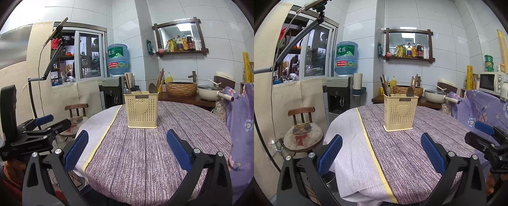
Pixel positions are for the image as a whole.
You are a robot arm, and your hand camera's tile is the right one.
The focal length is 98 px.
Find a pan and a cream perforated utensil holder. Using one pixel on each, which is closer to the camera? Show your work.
Pan: at (436, 95), depth ~ 88.7 cm
Cream perforated utensil holder: at (400, 112), depth ~ 39.7 cm
Depths: 39.7 < 88.7
Answer: cream perforated utensil holder
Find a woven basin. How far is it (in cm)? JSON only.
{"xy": [401, 90], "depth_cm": 103.2}
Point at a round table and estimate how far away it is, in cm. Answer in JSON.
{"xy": [405, 152], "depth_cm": 28.6}
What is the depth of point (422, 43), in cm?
114.6
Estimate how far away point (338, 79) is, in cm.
89.9
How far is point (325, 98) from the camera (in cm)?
100.6
